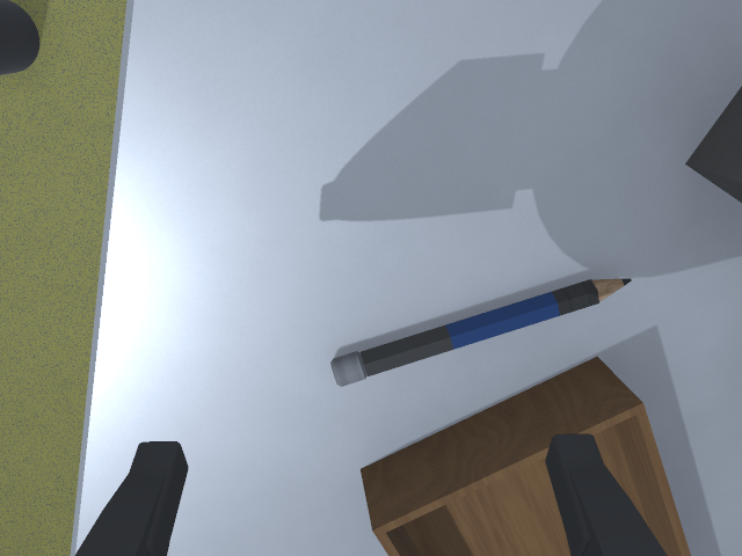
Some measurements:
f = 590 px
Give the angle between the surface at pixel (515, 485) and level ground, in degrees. about 0 deg
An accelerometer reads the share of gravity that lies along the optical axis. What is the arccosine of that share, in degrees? about 24 deg
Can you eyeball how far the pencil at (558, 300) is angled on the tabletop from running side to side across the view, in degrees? about 15 deg
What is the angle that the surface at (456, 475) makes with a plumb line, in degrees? about 0 deg
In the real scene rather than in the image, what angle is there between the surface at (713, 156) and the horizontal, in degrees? about 90 deg
